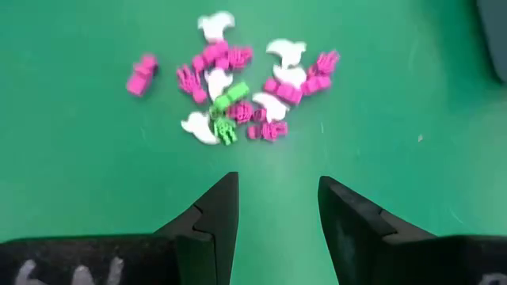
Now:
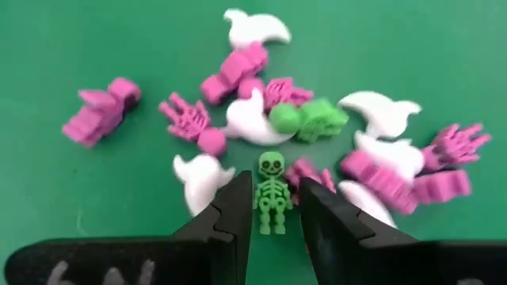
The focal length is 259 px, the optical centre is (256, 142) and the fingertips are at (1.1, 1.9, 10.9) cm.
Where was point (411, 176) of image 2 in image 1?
[299, 85]
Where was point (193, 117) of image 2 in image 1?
[192, 81]
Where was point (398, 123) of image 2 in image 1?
[296, 58]
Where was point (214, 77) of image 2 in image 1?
[199, 57]
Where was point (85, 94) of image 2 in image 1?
[134, 65]
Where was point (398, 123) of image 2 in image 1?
[293, 57]
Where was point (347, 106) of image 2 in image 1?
[269, 52]
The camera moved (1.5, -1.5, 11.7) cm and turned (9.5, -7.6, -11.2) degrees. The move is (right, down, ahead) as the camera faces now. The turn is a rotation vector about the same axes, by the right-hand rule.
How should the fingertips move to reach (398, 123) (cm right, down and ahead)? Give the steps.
In image 1: (296, 58)
Lens distortion: small
With the camera's turn undone = (296, 58) rotated by (-9.5, 7.6, 11.2) degrees = (341, 114)
Disparity in x = 341 - 398 = -57 px
Pixels from centre = 341 - 256 = 85 px
Depth = (focal length × move right - pixels from centre × move ahead) / disparity = (259 × 1.5 - 85 × 11.7) / (-57) = (388.5 - 994.5) / (-57) = -606 / (-57) = 10.6 cm
Right of the camera = (x - centre x) × depth / focal length = (398 - 256) × 10.6 / 259 = 5.8 cm
Down from the camera = (y - centre y) × depth / focal length = (123 - 142) × 10.6 / 259 = -0.8 cm
From the fingertips = (right, down, depth) - fingertips = (5.8, -0.8, 10.6) - (1.1, 1.9, 10.9) = (4.7, -2.7, -0.3) cm
Between the fingers? no
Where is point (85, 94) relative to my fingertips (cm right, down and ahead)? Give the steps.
In image 1: (134, 65)
Lens distortion: small
With the camera's turn undone = (134, 65) rotated by (-9.5, 7.6, 11.2) degrees = (189, 95)
Disparity in x = 189 - 85 = 104 px
Pixels from centre = 189 - 256 = -67 px
Depth = (focal length × move right - pixels from centre × move ahead) / disparity = (259 × 1.5 - (-67) × 11.7) / 104 = (388.5 - (-783.9)) / 104 = 1172.4 / 104 = 11.3 cm
Right of the camera = (x - centre x) × depth / focal length = (85 - 256) × 11.3 / 259 = -7.5 cm
Down from the camera = (y - centre y) × depth / focal length = (94 - 142) × 11.3 / 259 = -2.1 cm
From the fingertips = (right, down, depth) - fingertips = (-7.5, -2.1, 11.3) - (1.1, 1.9, 10.9) = (-8.6, -4.0, 0.4) cm
Between the fingers? no
